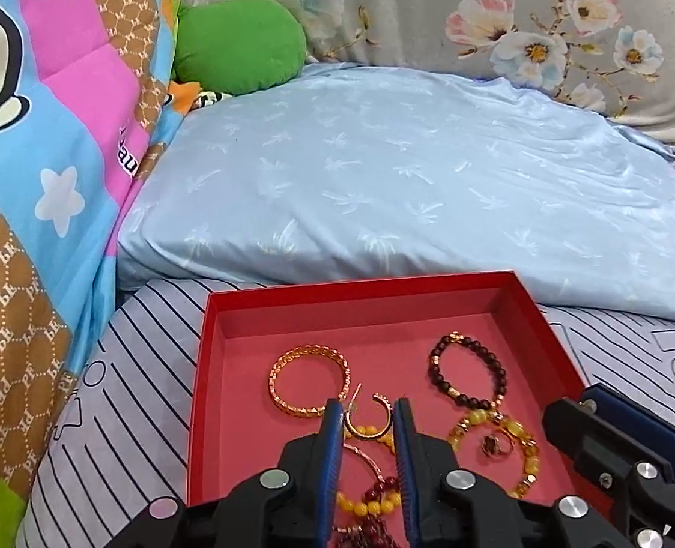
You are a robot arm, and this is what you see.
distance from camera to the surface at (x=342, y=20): 80.7 cm
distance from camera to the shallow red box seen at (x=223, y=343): 26.7 cm
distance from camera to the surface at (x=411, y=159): 45.8 cm
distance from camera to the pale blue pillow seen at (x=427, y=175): 42.7 cm
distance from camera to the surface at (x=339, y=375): 25.4 cm
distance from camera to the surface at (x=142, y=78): 37.7 cm
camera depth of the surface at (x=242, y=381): 25.1 cm
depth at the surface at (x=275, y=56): 75.4 cm
